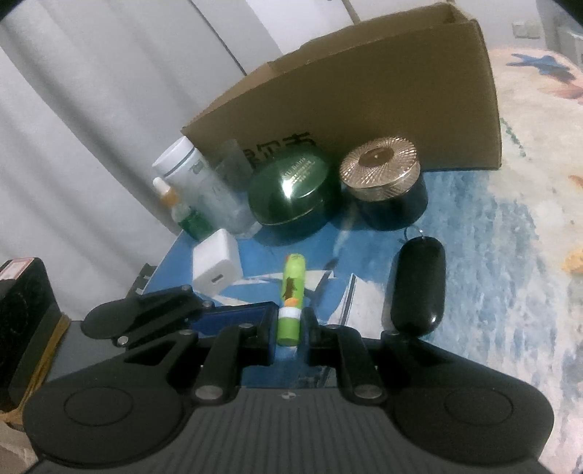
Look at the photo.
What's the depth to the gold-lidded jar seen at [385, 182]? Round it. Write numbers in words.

fifteen centimetres

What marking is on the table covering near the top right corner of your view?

There is a blue starfish-like shape printed on it.

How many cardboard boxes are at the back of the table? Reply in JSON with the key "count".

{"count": 1}

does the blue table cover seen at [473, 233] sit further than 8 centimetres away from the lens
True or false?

true

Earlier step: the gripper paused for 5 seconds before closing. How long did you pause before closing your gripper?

You paused for 5 seconds before closing the gripper.

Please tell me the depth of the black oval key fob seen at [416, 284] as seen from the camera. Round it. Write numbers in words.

thirteen centimetres

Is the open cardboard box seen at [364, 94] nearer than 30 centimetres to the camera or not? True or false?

true

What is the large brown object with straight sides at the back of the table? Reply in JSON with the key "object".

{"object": "cardboard box"}

